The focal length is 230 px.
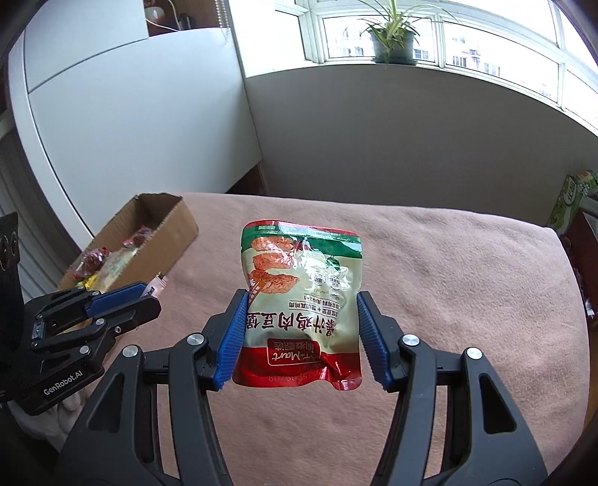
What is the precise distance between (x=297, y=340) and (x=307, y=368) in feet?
0.05

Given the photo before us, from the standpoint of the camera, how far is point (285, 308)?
106 millimetres

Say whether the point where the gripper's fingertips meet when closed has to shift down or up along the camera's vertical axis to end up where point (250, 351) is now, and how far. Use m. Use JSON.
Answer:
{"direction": "down", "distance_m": 0.018}

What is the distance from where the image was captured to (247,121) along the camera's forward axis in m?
0.71

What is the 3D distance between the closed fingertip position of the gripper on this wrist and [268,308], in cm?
2.9

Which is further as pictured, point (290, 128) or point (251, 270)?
point (290, 128)

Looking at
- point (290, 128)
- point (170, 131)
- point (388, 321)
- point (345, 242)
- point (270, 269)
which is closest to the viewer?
point (388, 321)

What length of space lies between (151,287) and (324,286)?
0.14 m

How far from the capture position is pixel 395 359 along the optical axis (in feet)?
0.23

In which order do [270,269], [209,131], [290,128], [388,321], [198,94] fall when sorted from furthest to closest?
[290,128]
[209,131]
[198,94]
[270,269]
[388,321]

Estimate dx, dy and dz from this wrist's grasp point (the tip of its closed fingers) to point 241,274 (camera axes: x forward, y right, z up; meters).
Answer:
(0.132, -0.070, -0.008)

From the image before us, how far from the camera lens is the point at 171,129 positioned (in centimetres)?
46.1

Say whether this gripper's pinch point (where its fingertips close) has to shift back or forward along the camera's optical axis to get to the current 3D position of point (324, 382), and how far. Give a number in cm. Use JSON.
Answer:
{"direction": "forward", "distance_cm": 3.5}

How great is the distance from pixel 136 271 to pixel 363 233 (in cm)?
28.5

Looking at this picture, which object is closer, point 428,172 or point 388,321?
point 388,321

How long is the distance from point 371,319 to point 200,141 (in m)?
0.63

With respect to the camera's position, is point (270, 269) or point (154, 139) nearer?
point (270, 269)

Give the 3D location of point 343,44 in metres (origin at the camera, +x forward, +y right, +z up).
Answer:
(0.984, 0.253, 1.127)

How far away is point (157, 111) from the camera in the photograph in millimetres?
407

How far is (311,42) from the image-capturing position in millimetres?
981

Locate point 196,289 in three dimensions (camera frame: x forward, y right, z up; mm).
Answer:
(256, -127, -65)

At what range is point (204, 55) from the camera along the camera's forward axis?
458 mm

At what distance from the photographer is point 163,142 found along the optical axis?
1.475 ft

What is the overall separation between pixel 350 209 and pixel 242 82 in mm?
631

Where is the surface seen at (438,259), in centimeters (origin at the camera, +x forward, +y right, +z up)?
(22.3, 15.4, -2.6)

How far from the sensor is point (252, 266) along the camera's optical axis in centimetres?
12.3

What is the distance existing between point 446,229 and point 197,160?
60.1 centimetres
